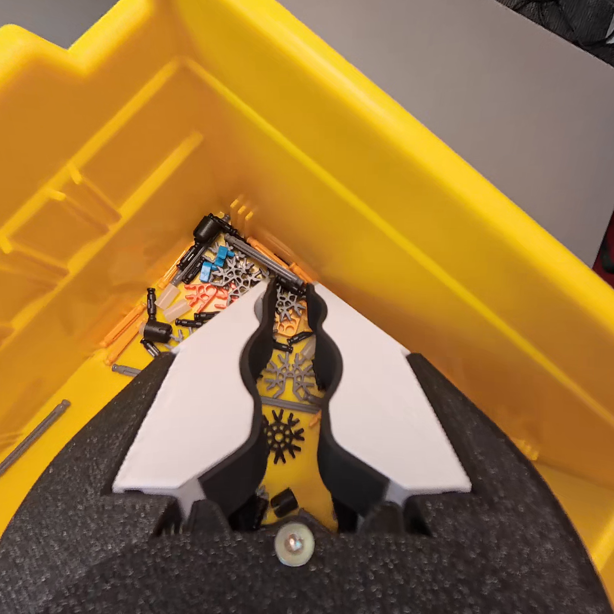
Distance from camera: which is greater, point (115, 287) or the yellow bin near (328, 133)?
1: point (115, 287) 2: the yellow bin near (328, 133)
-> 1
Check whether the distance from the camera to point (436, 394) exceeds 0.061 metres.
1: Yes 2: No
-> 1
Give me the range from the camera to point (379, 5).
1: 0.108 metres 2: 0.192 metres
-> 2
